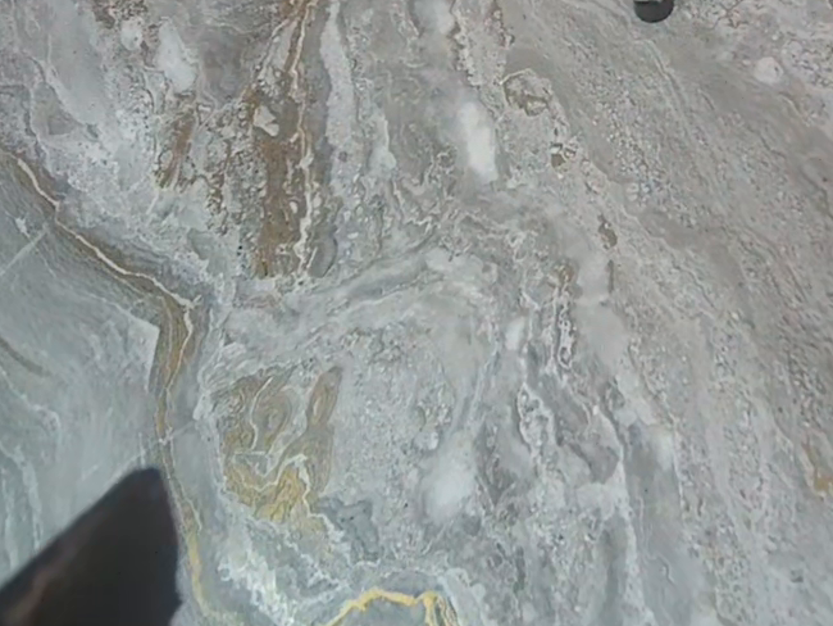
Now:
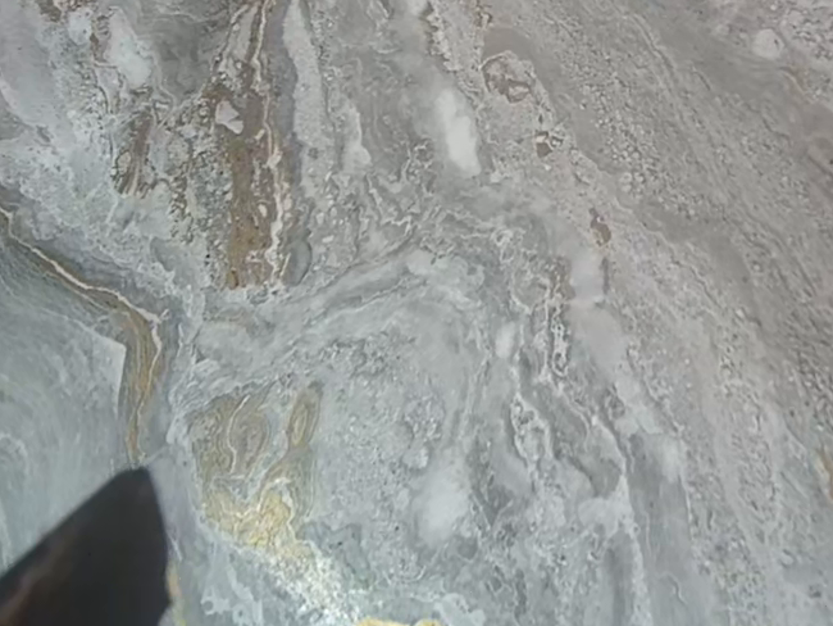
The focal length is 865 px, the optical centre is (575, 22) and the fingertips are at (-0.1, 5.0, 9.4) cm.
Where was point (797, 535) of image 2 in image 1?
[782, 523]
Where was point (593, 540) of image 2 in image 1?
[590, 522]
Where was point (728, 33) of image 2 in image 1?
[732, 60]
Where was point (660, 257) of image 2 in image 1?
[662, 261]
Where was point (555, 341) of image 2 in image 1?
[561, 336]
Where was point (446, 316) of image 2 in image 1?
[461, 309]
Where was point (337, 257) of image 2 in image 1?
[361, 252]
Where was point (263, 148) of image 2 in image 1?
[296, 150]
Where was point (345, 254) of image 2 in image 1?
[368, 250]
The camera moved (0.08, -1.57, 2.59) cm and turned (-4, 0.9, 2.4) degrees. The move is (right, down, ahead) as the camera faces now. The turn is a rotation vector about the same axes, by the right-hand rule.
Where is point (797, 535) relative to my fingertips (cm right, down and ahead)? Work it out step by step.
In image 1: (782, 523)
Lens distortion: small
With the camera's turn undone = (782, 523) rotated by (4, -0.9, -2.4) degrees = (779, 435)
Disparity in y = 435 − 535 = -100 px
Pixels from centre = 435 − 22 = 413 px
Depth = (focal length × move down − pixels from centre × move ahead) / disparity = (865 × (-1.57) − 413 × 2.59) / (-100) = (-1358.05 − 1069.67) / (-100) = -2427.72 / (-100) = 24.3 cm
Right of the camera ≈ 6.3 cm
Down from the camera ≈ 13.5 cm
Offset = (right, down, depth) − fingertips = (6.3, 13.5, 24.3) − (-0.1, 5.0, 9.4) = (6.4, 8.5, 14.9) cm
Would closing now pinch that exact spot? no
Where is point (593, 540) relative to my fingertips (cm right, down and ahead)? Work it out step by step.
In image 1: (590, 522)
Lens distortion: small
With the camera's turn undone = (590, 522) rotated by (4, -0.9, -2.4) degrees = (595, 444)
Disparity in y = 444 − 540 = -96 px
Pixels from centre = 444 − 22 = 422 px
Depth = (focal length × move down − pixels from centre × move ahead) / disparity = (865 × (-1.57) − 422 × 2.59) / (-96) = (-1358.05 − 1092.98) / (-96) = -2451.03 / (-96) = 25.5 cm
Right of the camera ≈ 0.5 cm
Down from the camera ≈ 14.3 cm
Offset = (right, down, depth) − fingertips = (0.5, 14.3, 25.5) − (-0.1, 5.0, 9.4) = (0.6, 9.3, 16.1) cm
Would closing now pinch that exact spot? no
